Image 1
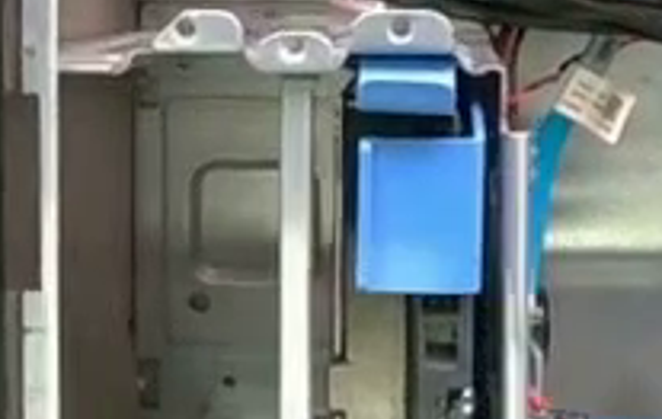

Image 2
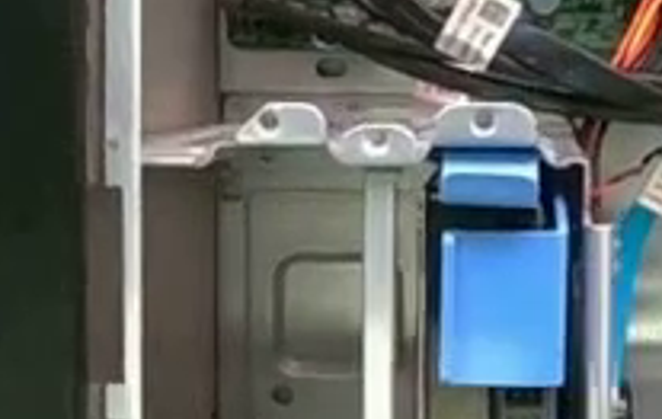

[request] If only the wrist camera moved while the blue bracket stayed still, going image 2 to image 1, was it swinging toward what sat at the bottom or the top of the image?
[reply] the bottom
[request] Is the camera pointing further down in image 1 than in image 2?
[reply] yes
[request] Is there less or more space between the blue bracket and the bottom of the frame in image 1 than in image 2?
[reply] more
